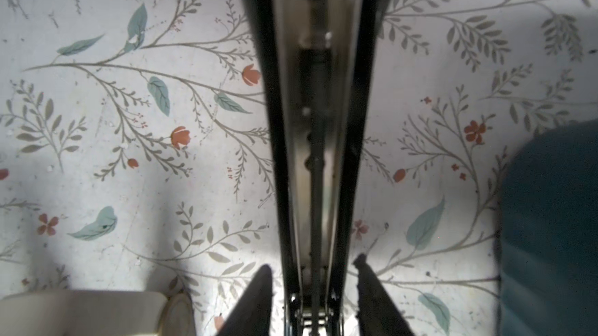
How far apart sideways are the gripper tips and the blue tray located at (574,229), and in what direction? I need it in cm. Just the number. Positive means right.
+10.1
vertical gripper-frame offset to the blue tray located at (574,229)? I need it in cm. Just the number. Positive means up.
+2.1
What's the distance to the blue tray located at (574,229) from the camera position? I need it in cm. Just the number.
8.8
